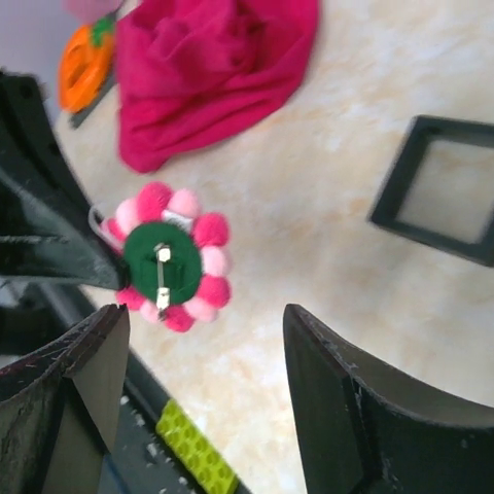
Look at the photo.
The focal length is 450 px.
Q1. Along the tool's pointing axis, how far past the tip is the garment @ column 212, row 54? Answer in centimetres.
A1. 26.1

